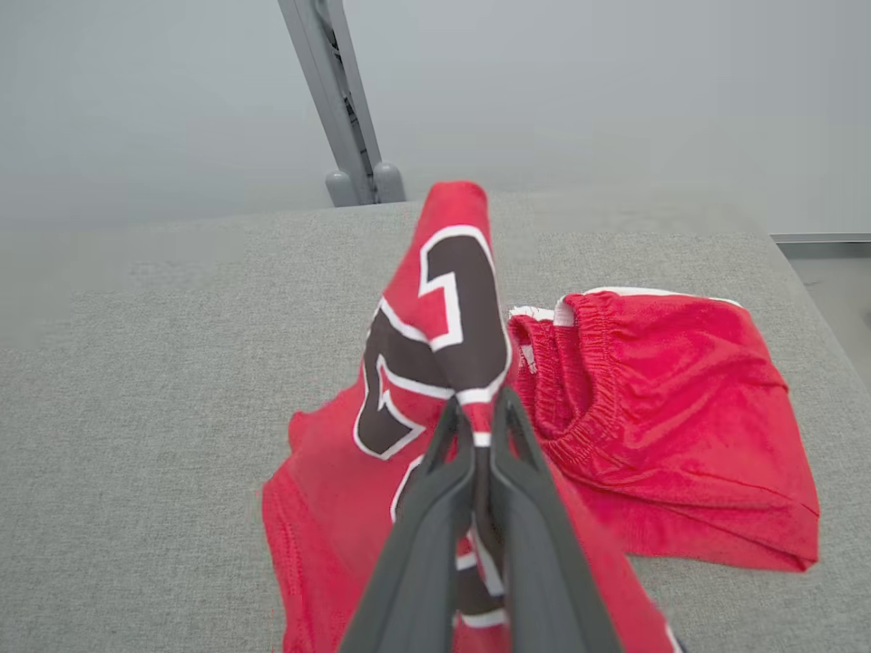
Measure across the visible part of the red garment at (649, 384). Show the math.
Actual span ≈ 14.7 cm
Endpoints: (623, 288), (698, 558)
Span in the image = √((698 − 623)² + (558 − 288)²) = 280 px
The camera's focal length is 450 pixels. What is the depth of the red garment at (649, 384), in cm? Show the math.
Depth = focal length × actual span / span in the image = 450 × 14.7 / 280 = 23.6 cm
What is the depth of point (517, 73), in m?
0.538
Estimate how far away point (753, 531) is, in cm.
21.6
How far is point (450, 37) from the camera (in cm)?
50.8
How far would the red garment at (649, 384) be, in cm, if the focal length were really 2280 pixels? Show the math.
Depth = focal length × actual span / span in the image = 2280 × 14.7 / 280 = 119.7 cm
